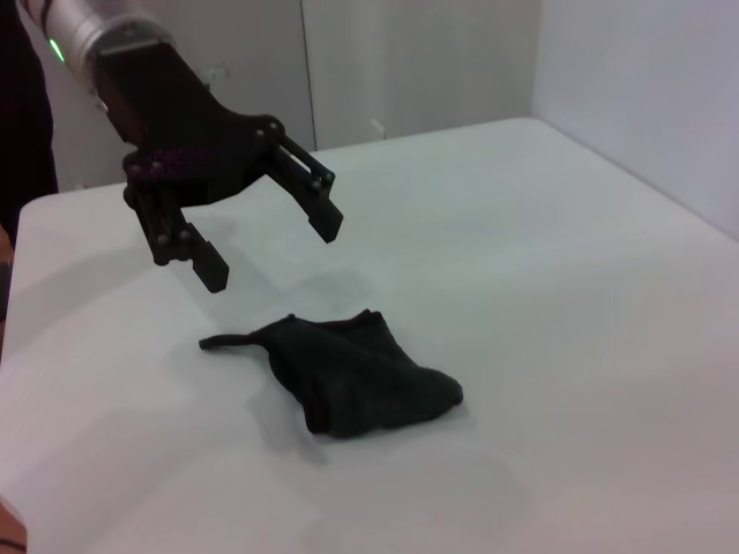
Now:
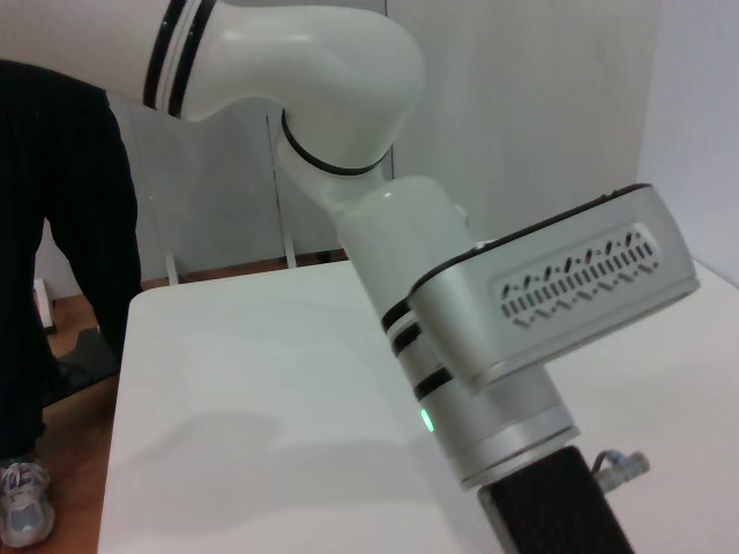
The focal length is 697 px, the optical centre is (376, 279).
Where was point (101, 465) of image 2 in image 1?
hidden
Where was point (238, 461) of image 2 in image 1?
[135, 352]
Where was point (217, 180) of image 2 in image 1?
hidden
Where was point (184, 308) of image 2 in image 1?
[77, 214]
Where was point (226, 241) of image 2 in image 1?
hidden
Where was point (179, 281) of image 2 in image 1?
hidden
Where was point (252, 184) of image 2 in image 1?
hidden
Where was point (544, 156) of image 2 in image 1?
[455, 61]
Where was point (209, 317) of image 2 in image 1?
[104, 222]
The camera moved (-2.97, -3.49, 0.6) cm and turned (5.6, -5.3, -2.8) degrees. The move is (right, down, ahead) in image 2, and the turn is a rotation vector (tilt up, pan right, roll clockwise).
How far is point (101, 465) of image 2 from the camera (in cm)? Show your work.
Match in image 1: hidden, so can't triangulate
Estimated depth ≈ 157.3 cm
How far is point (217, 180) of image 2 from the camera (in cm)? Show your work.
Match in image 1: hidden, so can't triangulate
Estimated depth ≈ 201.4 cm
